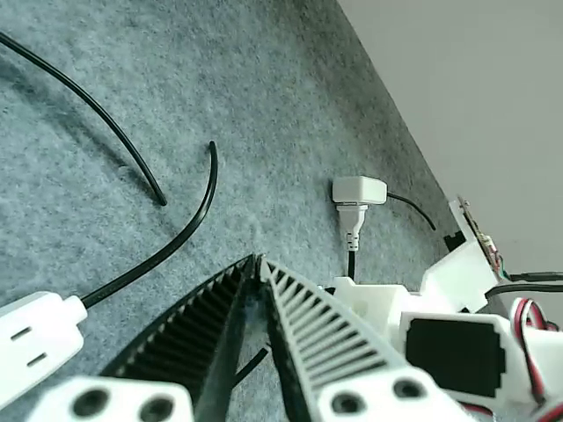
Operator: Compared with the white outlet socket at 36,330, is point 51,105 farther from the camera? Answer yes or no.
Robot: Yes
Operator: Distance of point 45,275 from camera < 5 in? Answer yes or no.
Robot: No
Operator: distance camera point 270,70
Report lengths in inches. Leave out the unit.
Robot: 11.8
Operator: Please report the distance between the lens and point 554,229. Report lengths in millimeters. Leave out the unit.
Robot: 483
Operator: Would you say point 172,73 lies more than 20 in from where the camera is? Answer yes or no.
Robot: No
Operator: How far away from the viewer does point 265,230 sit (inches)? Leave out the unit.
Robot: 10.7
